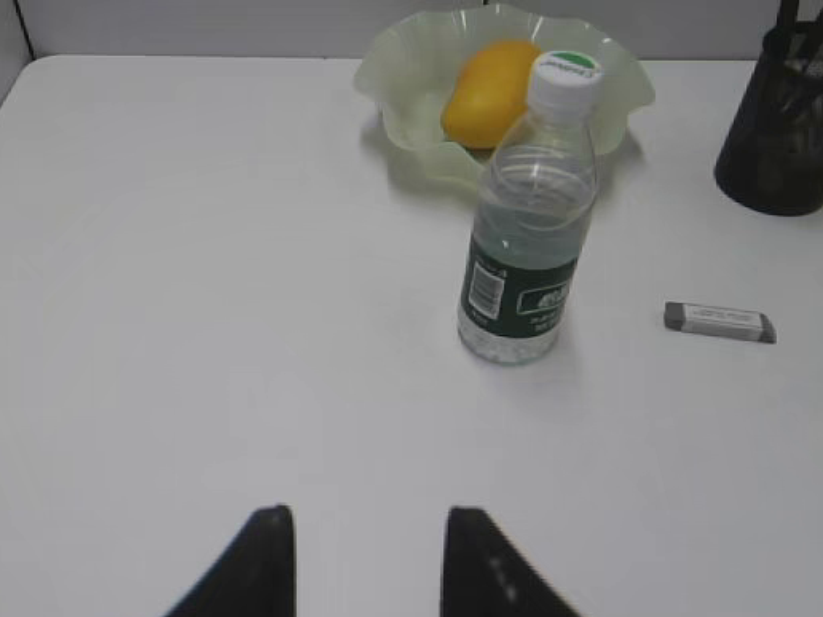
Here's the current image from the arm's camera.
Query: ok so the pen holder and the bottle, which one is further away from the camera in this shot
Result: The pen holder.
Query: What's the actual width across the bottle?
Result: Approximately 55 millimetres.
Query: In the real world, how long is the bottle?
Result: Approximately 171 millimetres.
Query: Measure the bottle seen at x=538, y=187 to the pen holder seen at x=793, y=134, straight line.
Result: Approximately 243 millimetres.
